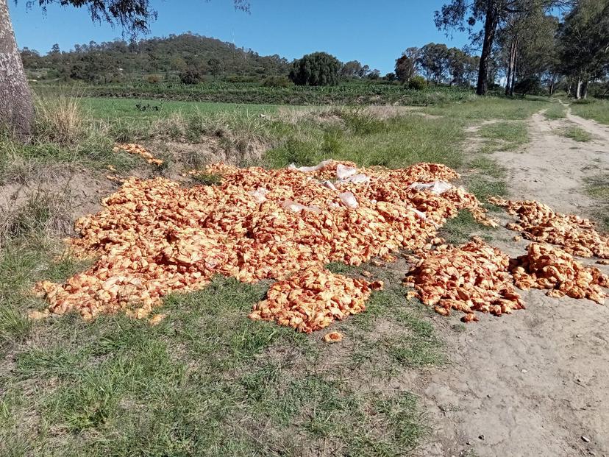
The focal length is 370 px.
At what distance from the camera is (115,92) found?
3559cm

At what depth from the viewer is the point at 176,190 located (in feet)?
17.1

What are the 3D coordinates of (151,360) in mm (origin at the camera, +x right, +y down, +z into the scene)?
(-958, 827, 2322)

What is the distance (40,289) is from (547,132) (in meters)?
14.3

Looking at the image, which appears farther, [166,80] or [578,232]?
[166,80]

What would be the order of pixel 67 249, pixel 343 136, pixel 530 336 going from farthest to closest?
pixel 343 136, pixel 67 249, pixel 530 336

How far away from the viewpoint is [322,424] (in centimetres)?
194

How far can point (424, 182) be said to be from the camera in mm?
6012

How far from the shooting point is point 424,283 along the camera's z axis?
10.6 ft

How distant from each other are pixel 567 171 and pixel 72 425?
28.2 feet

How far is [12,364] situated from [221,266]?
160 centimetres

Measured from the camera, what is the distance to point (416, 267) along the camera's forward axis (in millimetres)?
3570

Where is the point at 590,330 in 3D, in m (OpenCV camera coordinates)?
(2.09, 0.75, 2.72)

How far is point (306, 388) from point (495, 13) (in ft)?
104

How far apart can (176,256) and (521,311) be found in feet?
9.63

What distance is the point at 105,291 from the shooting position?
2.92 metres

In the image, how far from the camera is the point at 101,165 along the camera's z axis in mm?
5164

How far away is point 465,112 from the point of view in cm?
1783

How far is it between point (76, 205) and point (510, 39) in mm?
43954

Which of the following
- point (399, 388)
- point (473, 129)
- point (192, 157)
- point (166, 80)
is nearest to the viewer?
point (399, 388)

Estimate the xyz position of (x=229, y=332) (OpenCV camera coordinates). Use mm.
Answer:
(-531, 743, 2643)

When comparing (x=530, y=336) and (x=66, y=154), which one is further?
(x=66, y=154)

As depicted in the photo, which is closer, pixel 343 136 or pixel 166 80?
pixel 343 136
